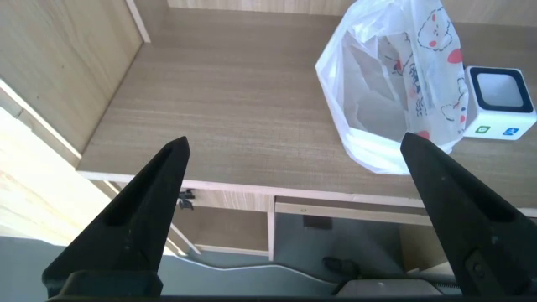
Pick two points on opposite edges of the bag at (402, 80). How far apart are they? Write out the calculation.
Physical size: about 22.0 cm
Edge pixels: (328, 106), (462, 59)
Size in pixels = sqrt((462 - 328)^2 + (106 - 59)^2) = 142 px
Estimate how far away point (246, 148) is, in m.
0.45
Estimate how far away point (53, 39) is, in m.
0.37
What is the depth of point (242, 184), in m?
0.41
